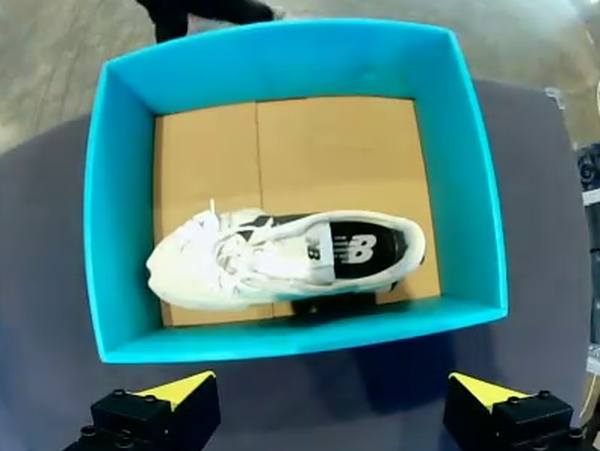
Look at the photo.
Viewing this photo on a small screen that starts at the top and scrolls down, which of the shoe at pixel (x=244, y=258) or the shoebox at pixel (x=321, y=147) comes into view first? the shoebox
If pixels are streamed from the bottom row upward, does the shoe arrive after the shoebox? no
